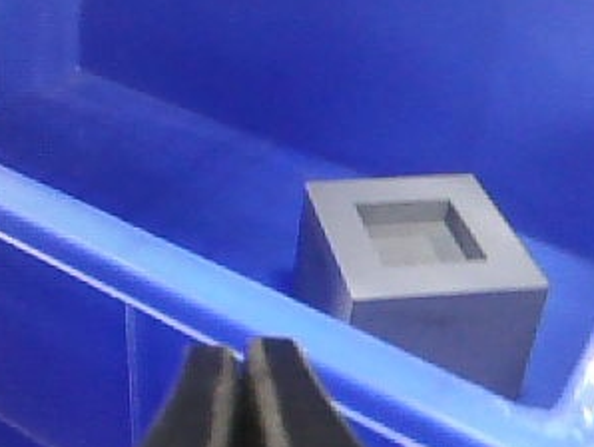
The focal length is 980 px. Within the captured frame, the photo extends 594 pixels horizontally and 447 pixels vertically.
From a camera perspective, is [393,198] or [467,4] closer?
[393,198]

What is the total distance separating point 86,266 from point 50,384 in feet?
0.30

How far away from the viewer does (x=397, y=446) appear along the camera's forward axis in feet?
0.90

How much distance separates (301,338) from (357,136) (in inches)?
14.90

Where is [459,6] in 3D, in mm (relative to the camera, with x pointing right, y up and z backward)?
(93, 124, -562)

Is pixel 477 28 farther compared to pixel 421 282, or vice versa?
pixel 477 28

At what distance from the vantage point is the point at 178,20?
0.68m

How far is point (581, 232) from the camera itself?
0.59 m

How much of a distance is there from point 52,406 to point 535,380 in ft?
0.83

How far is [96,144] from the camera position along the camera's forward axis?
2.158ft

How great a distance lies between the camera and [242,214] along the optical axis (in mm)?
599

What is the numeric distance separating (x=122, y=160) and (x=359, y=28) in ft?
0.58

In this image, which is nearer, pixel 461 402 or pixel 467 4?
pixel 461 402

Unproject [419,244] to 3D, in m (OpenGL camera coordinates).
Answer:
(0.059, -0.010, -0.483)

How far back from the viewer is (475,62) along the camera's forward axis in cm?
57.3

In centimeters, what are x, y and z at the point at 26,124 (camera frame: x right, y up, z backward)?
(-18.8, 6.9, -67.5)

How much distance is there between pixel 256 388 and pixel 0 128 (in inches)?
23.68

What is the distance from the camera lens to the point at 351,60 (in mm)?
616

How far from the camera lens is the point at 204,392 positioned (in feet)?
0.34

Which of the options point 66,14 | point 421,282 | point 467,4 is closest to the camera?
point 421,282

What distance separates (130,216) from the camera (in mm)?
592

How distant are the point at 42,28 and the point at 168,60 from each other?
93 mm

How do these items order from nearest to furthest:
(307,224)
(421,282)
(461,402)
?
(461,402) → (421,282) → (307,224)
